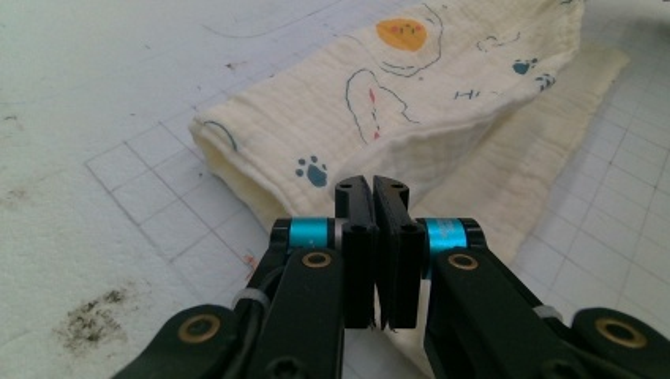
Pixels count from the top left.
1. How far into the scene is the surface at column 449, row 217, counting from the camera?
16.2 centimetres.
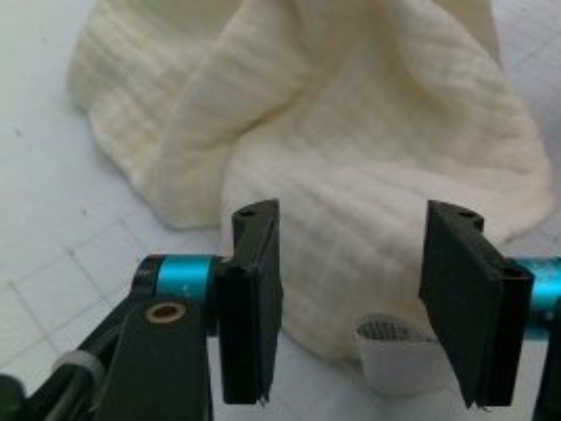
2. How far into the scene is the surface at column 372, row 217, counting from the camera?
11.2 centimetres.
